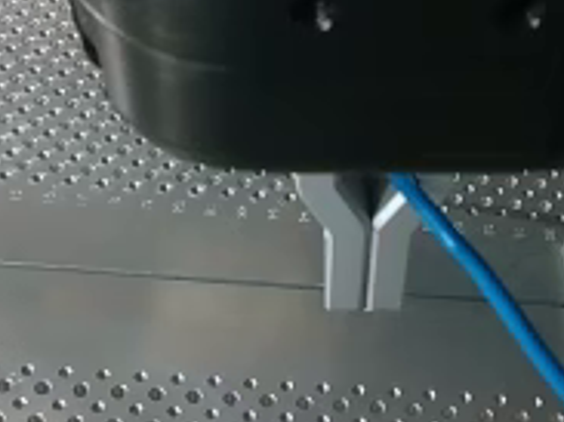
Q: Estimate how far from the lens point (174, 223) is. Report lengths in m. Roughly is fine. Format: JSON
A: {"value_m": 0.58}
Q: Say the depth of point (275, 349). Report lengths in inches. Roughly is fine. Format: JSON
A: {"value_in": 21}
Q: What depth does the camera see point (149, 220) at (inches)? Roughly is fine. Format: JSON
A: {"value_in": 23}
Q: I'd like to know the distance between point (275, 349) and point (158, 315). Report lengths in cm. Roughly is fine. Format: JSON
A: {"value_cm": 7}
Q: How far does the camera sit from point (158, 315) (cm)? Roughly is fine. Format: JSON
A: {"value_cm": 53}
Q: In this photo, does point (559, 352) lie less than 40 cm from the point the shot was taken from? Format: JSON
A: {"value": false}
